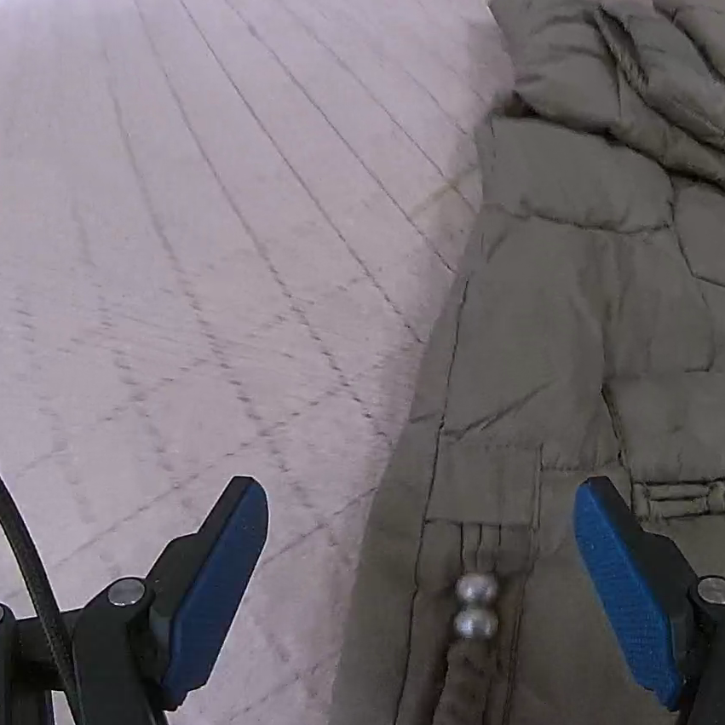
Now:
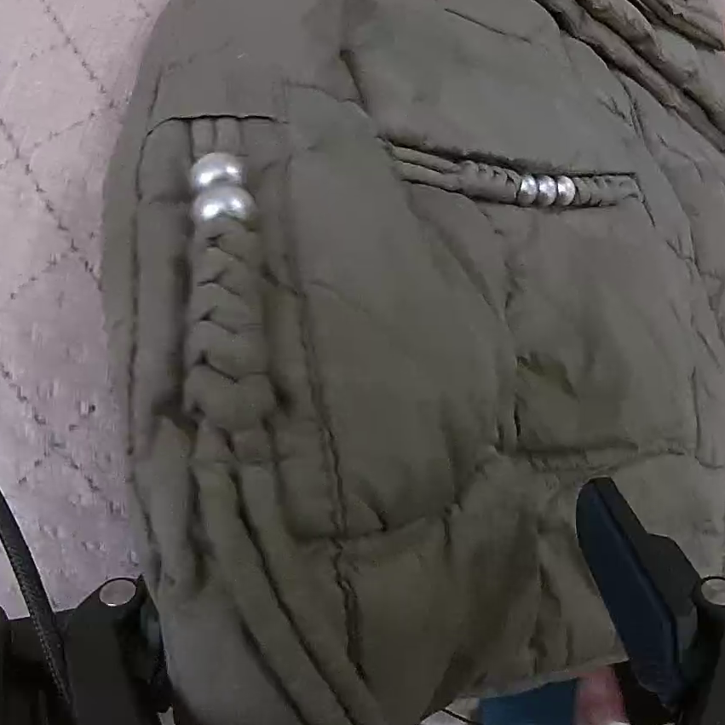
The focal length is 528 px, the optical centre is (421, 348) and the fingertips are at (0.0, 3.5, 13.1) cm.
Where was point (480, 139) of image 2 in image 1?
out of view
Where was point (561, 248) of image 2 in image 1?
out of view
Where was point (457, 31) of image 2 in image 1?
[709, 309]
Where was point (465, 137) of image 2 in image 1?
[713, 458]
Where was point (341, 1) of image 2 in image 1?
[603, 303]
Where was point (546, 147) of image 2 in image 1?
out of view
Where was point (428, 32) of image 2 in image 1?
[682, 324]
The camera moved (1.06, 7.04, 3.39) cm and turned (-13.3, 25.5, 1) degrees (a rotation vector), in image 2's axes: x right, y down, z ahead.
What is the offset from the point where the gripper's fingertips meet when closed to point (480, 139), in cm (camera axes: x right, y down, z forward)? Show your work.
Same point in image 1: out of view, so can't triangulate
Depth ≈ 17.2 cm
Right of the camera ≈ 2.1 cm
Down from the camera ≈ -7.2 cm
From the fingertips = (right, down, depth) - fingertips = (2.1, -7.2, 17.2) - (0.0, 3.5, 13.1) = (2.1, -10.7, 4.1) cm
Between the fingers? no
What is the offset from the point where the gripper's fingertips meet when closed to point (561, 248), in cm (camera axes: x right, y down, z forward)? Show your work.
Same point in image 1: out of view, so can't triangulate
Depth ≈ 17.6 cm
Right of the camera ≈ 4.9 cm
Down from the camera ≈ -3.5 cm
From the fingertips = (right, down, depth) - fingertips = (4.9, -3.5, 17.6) - (0.0, 3.5, 13.1) = (4.9, -7.0, 4.5) cm
Between the fingers? no
